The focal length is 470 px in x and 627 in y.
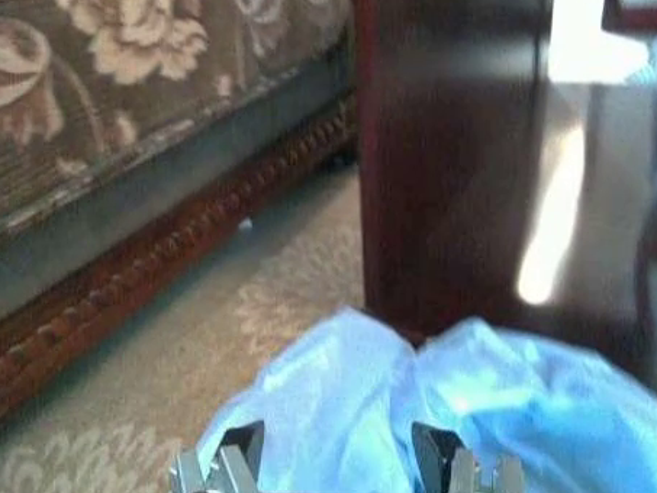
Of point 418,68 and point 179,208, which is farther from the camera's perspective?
point 179,208

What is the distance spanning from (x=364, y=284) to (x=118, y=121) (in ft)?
1.190

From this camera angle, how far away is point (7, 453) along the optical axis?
0.636 m

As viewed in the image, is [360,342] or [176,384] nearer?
[360,342]

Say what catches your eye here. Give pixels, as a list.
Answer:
- garbage bag (557, 485)

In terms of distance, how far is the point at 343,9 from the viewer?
103.6 cm

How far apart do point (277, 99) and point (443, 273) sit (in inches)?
19.80

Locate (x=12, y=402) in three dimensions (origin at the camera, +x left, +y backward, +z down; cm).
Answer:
(40.5, -58.3, 14.9)

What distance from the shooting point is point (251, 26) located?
2.591ft

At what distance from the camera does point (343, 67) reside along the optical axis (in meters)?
1.166

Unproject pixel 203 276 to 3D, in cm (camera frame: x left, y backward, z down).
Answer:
(25.3, -95.0, 4.5)

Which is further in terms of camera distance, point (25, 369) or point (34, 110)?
point (25, 369)

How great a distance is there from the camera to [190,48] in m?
0.684

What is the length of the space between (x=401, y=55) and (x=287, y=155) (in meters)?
0.506

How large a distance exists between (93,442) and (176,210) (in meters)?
0.306

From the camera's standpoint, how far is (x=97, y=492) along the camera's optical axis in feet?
1.904

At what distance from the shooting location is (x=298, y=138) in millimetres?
1070

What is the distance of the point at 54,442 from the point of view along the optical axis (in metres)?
0.647
